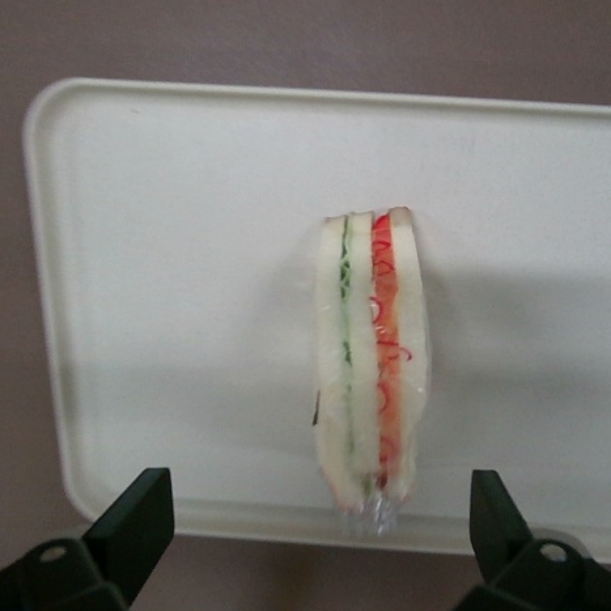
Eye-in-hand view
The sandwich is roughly 4.9 centimeters across.
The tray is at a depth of 28.3 centimeters.
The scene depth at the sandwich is 21.5 centimeters.
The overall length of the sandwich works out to 14.9 centimeters.
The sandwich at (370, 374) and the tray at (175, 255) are 14.1 centimeters apart.
